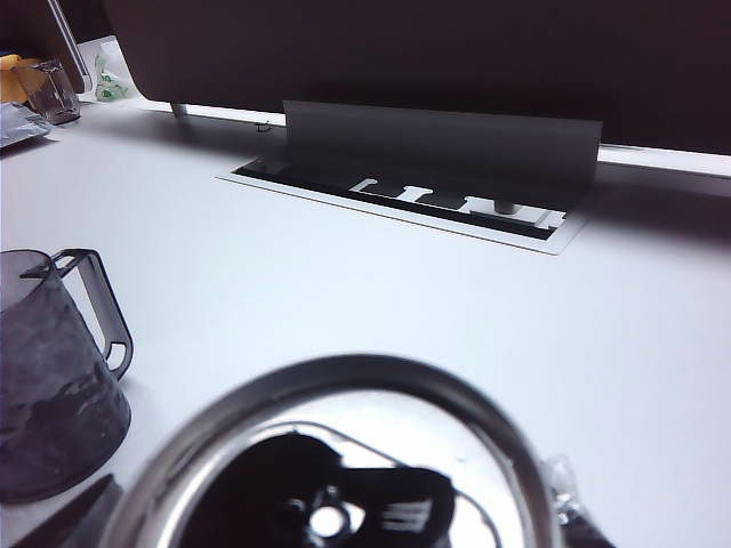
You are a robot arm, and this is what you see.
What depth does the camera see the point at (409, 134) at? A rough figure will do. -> 20 inches
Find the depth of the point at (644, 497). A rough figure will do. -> 8 inches
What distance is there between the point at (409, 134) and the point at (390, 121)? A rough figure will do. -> 1 inch
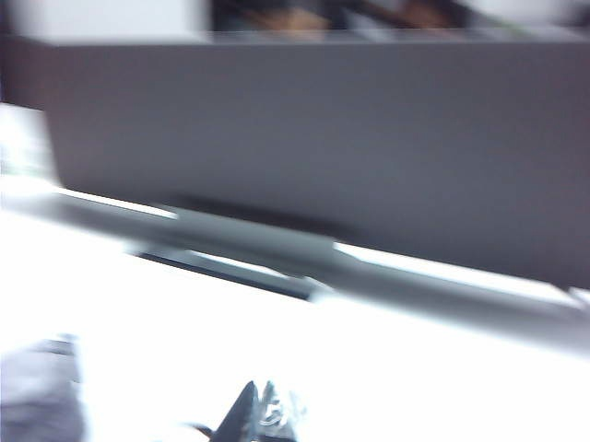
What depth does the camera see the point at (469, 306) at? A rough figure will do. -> 23 inches
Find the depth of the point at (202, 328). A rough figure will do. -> 21 inches
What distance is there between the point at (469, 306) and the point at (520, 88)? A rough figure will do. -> 11 inches
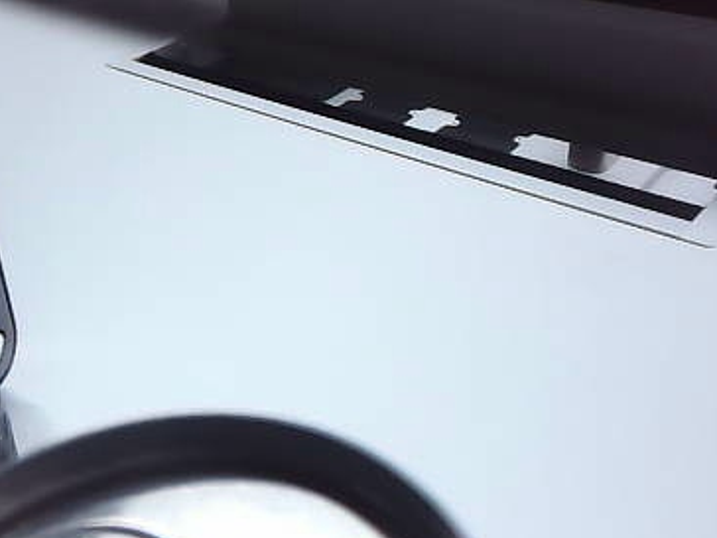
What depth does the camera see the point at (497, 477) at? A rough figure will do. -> 11 inches
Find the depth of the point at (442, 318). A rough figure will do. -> 14 inches
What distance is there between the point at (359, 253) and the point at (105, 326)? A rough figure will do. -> 4 inches
